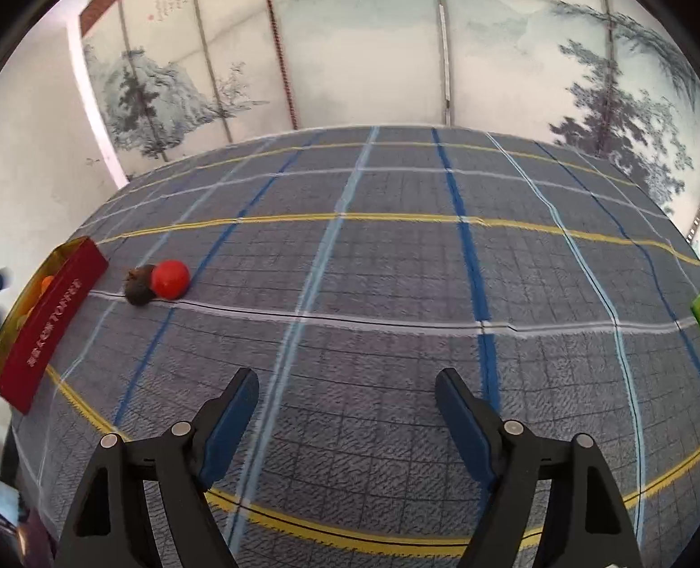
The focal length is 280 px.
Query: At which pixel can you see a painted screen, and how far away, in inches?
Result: (348,59), 24.6 in
